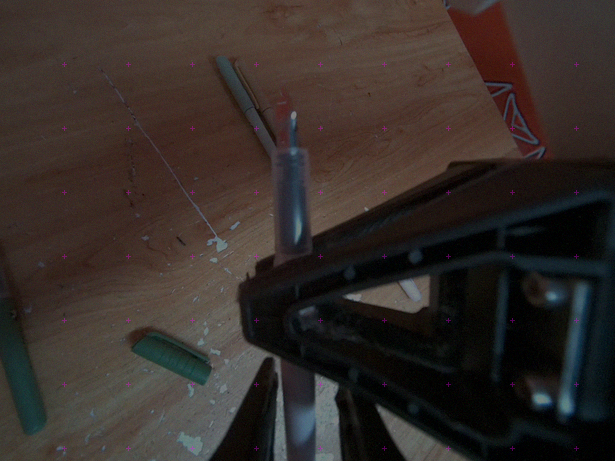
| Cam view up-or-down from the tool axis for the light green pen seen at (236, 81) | up |
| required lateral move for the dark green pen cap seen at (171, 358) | left |
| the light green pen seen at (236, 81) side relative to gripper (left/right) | left |
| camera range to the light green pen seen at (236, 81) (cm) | 26 |
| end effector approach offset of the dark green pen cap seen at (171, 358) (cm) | 7 |
